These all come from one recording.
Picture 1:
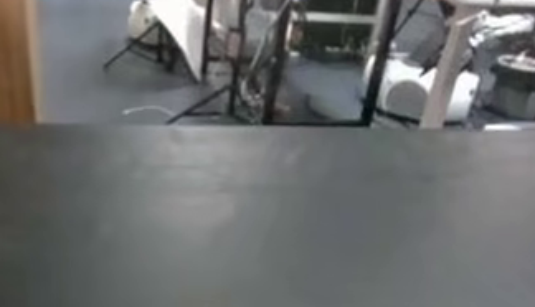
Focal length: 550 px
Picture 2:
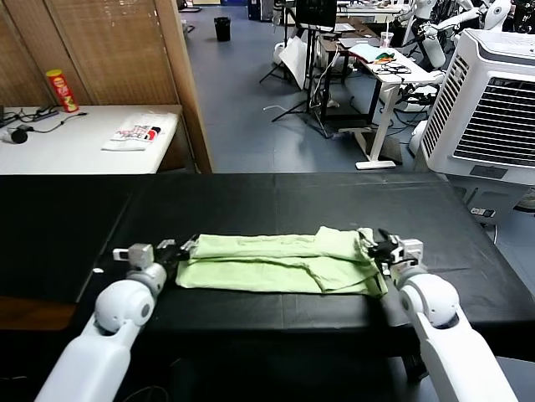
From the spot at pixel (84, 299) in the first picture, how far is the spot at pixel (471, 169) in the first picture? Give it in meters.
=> As the crow flies, the spot at pixel (84, 299) in the first picture to the spot at pixel (471, 169) in the first picture is 0.383 metres.
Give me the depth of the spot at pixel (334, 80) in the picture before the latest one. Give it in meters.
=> The camera depth at the spot at pixel (334, 80) in the picture before the latest one is 3.522 metres.
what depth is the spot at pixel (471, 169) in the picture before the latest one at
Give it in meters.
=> Looking through the camera, the spot at pixel (471, 169) in the picture before the latest one is about 0.534 metres away.
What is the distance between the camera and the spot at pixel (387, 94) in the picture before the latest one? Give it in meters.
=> Looking through the camera, the spot at pixel (387, 94) in the picture before the latest one is about 2.922 metres away.
